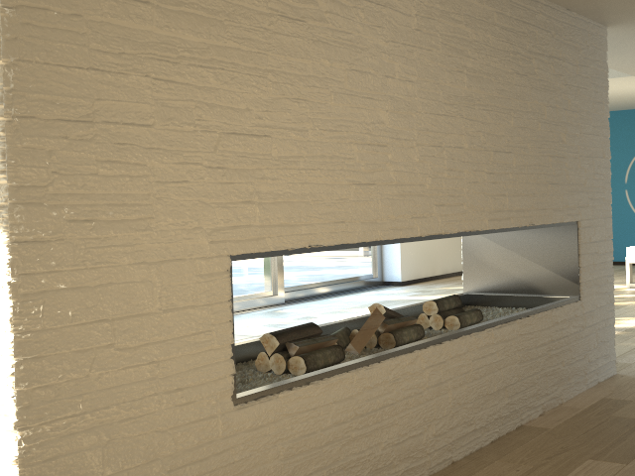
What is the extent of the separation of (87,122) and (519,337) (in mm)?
2401

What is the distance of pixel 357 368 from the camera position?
9.47 ft

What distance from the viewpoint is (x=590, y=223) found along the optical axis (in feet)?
15.0

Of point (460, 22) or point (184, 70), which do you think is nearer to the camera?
point (184, 70)

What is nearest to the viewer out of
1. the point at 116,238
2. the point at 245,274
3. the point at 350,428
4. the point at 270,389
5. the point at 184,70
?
the point at 116,238

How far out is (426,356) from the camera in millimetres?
3206

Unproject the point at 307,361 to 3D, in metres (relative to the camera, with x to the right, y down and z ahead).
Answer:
(-0.03, 0.43, 3.07)

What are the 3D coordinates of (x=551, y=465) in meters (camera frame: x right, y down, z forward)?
(0.88, 0.86, 3.27)

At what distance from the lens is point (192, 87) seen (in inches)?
90.4

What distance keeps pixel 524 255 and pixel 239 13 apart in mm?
2655

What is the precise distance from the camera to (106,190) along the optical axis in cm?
208

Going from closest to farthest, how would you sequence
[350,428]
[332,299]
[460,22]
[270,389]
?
[270,389], [350,428], [460,22], [332,299]

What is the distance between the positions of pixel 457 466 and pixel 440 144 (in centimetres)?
122

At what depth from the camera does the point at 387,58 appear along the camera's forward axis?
3.01 meters

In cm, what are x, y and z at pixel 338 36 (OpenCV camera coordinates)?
(7, -64, 280)

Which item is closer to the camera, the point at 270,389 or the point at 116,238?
the point at 116,238

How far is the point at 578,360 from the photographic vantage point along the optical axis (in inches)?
174

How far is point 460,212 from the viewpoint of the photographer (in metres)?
3.42

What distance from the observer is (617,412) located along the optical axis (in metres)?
4.01

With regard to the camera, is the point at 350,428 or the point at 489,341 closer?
the point at 350,428

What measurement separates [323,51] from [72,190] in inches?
40.5

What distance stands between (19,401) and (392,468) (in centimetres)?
151

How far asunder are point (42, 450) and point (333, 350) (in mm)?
1410
